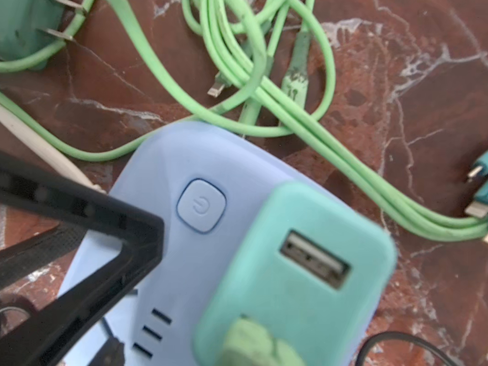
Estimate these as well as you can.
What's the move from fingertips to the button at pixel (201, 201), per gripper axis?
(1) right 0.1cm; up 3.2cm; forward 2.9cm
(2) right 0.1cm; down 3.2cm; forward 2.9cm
1
